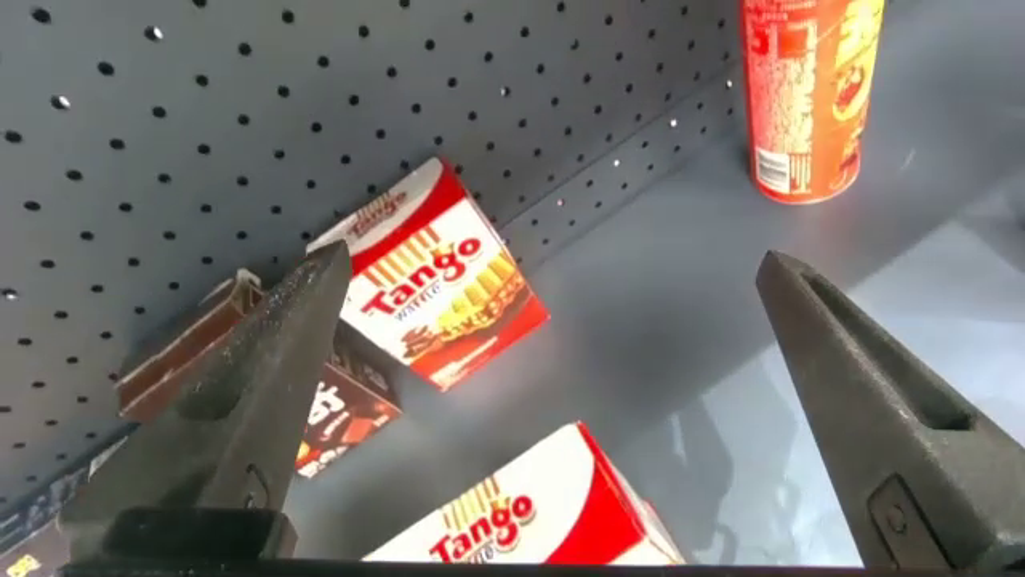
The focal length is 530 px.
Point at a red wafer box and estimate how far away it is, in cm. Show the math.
Position in the image: (442, 303)
Edge pixels: (359, 329), (497, 234)
Apparent span = √((497 − 359)² + (329 − 234)²) = 168 px
Real span ≈ 9.9 cm
Distance = focal length × real span / apparent span = 530 × 9.9 / 168 = 31.2 cm
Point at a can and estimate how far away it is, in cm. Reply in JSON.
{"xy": [809, 37], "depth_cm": 25.9}
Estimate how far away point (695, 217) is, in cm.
38.6
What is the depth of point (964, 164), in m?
0.33
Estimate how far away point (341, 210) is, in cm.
31.8
